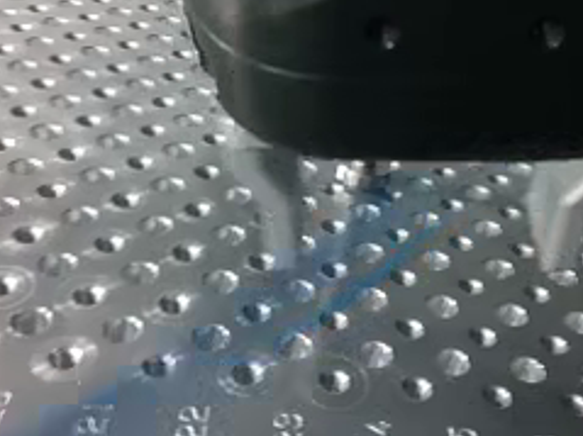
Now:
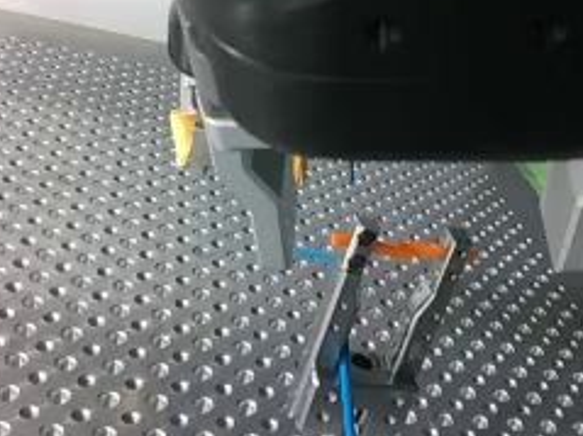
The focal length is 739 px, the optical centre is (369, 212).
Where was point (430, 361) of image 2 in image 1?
hidden
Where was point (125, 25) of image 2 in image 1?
out of view
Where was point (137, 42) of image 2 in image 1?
out of view
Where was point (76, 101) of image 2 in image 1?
out of view
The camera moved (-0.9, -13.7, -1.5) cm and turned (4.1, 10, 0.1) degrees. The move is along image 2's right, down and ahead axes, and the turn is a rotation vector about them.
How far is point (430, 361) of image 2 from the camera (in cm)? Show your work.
In image 1: hidden, so can't triangulate
Depth ≈ 40.9 cm
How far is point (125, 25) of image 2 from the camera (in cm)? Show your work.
In image 1: out of view, so can't triangulate
Depth ≈ 72.6 cm
